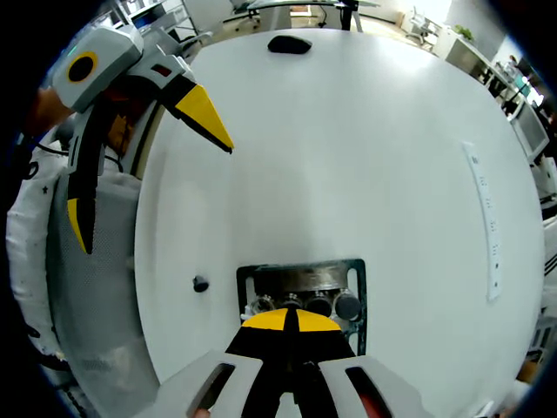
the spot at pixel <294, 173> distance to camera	211 millimeters
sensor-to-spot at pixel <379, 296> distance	177 millimeters
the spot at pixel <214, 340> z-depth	180 millimeters
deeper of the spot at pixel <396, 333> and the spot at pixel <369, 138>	the spot at pixel <369, 138>
